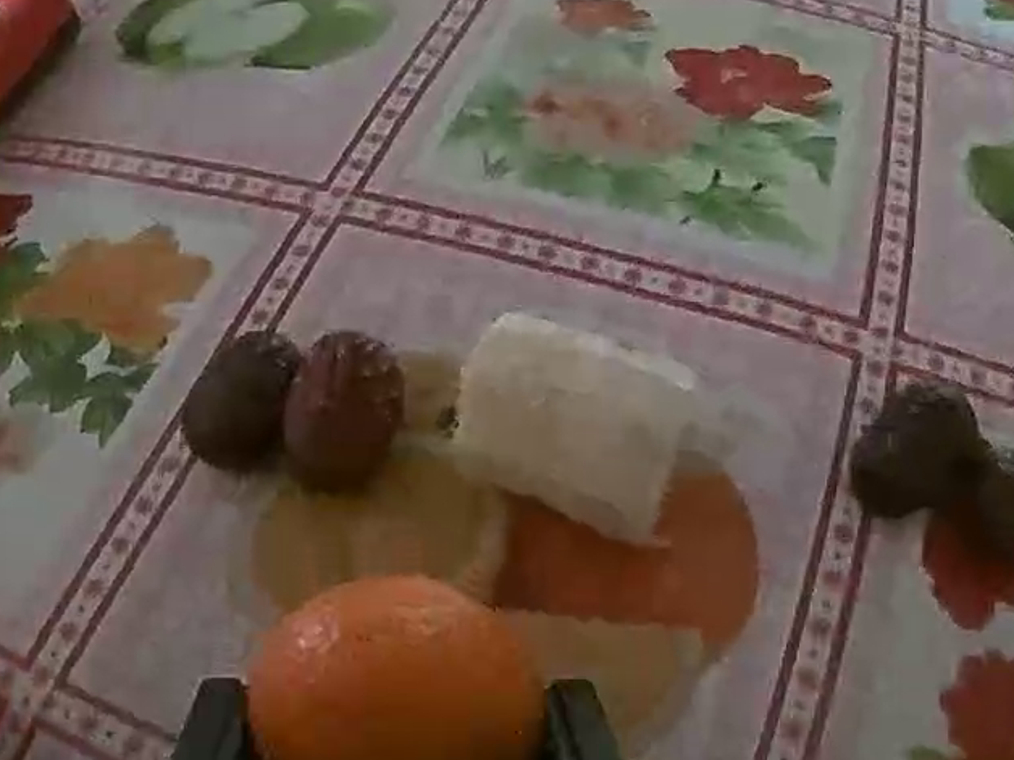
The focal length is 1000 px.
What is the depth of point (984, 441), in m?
0.164
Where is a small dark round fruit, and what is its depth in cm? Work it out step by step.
Location: (234, 405)
Endpoints: (219, 468), (256, 333)
Span in pixels = sqrt((256 - 219)^2 + (468 - 333)^2) = 140 px
True span ≈ 2.6 cm
Depth = focal length * true span / span in pixels = 1000 * 2.6 / 140 = 18.6 cm
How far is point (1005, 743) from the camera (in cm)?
13.5
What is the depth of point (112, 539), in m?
0.179
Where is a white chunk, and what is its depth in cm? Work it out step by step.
Location: (567, 420)
Endpoints: (460, 386), (675, 460)
Span in pixels = sqrt((675 - 460)^2 + (460 - 386)^2) = 227 px
True span ≈ 3.6 cm
Depth = focal length * true span / span in pixels = 1000 * 3.6 / 227 = 15.9 cm
